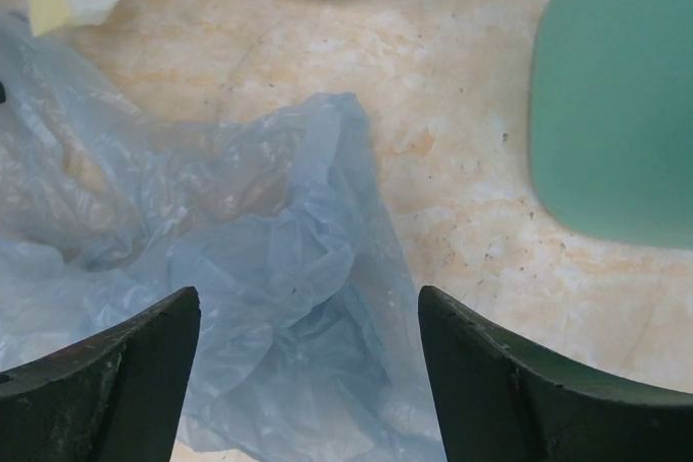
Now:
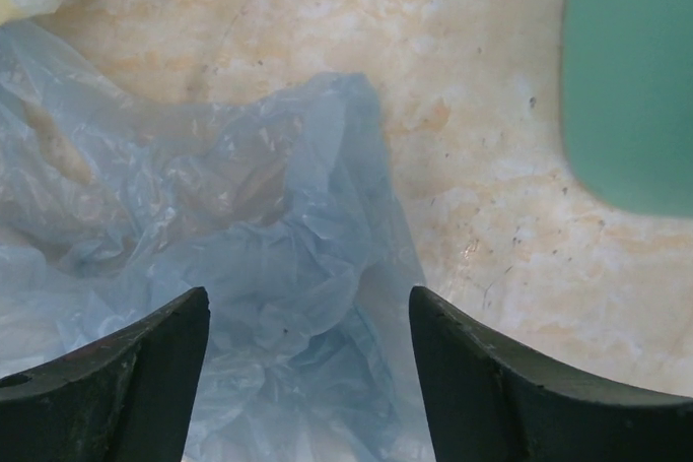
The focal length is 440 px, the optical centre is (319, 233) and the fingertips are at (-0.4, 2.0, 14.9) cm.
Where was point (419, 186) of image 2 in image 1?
[404, 202]
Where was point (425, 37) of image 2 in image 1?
[416, 75]
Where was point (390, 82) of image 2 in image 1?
[383, 111]
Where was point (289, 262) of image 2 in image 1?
[293, 241]
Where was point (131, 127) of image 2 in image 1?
[146, 139]
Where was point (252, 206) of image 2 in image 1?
[254, 209]
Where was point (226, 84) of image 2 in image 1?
[239, 102]
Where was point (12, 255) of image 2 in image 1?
[31, 251]
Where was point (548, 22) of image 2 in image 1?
[519, 72]
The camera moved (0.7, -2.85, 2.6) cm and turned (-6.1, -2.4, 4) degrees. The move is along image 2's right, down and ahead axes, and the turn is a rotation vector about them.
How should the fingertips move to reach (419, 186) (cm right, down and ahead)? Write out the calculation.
Same point in image 1: (404, 202)
Lens distortion: small
With the camera's turn undone = (404, 202) rotated by (6.1, 2.4, -4) degrees = (421, 147)
Disparity in y = 147 - 186 = -39 px
Pixels from centre = 147 - 233 = -86 px
Depth = (focal length · move down - pixels from centre · move ahead) / disparity = (440 · (-2.85) - (-86) · 2.6) / (-39) = (-1254 - (-223.6)) / (-39) = -1030.4 / (-39) = 26.4 cm
Right of the camera = (x - centre x) · depth / focal length = (419 - 319) · 26.4 / 440 = 6.0 cm
Down from the camera = (y - centre y) · depth / focal length = (186 - 233) · 26.4 / 440 = -2.8 cm
From the fingertips = (right, down, depth) - fingertips = (6.0, -2.8, 26.4) - (-0.4, 2.0, 14.9) = (6.4, -4.8, 11.5) cm
Is that point where the fingertips would close? no
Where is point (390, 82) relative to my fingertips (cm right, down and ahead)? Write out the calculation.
Same point in image 1: (383, 111)
Lens distortion: small
With the camera's turn undone = (383, 111) rotated by (6.1, 2.4, -4) degrees = (394, 53)
Disparity in y = 53 - 82 = -29 px
Pixels from centre = 53 - 233 = -180 px
Depth = (focal length · move down - pixels from centre · move ahead) / disparity = (440 · (-2.85) - (-180) · 2.6) / (-29) = (-1254 - (-468)) / (-29) = -786 / (-29) = 27.1 cm
Right of the camera = (x - centre x) · depth / focal length = (390 - 319) · 27.1 / 440 = 4.4 cm
Down from the camera = (y - centre y) · depth / focal length = (82 - 233) · 27.1 / 440 = -9.3 cm
From the fingertips = (right, down, depth) - fingertips = (4.4, -9.3, 27.1) - (-0.4, 2.0, 14.9) = (4.8, -11.3, 12.2) cm
Is that point where the fingertips would close? no
